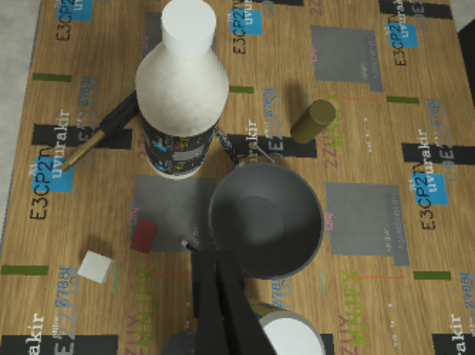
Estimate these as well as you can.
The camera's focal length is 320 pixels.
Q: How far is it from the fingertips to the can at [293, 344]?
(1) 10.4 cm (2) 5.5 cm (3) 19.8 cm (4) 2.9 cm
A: 1
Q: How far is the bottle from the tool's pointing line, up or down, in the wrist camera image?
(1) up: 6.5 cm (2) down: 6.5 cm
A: 1
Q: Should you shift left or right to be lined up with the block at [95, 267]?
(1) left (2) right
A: 1
